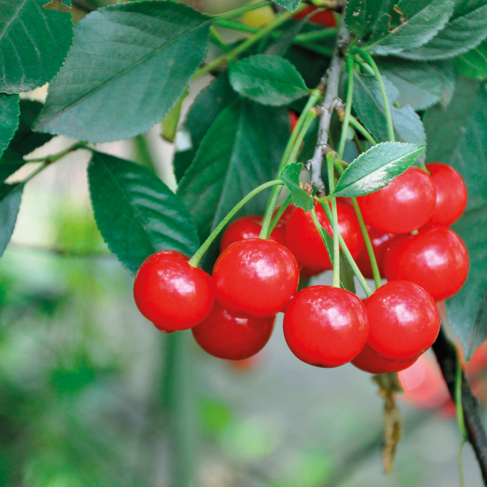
Of the pair the green leaf @ (234, 162) and the twig @ (328, 105), the one farther out is the green leaf.
From the viewpoint of this photo, the cherry stem @ (334, 219) is 0.158 metres away.
The cherry @ (429, 262) appears at a camera distance of 0.169 metres.
The direct distance between the surface at (413, 88) and the cherry stem @ (334, 219) works out to 0.061 metres.
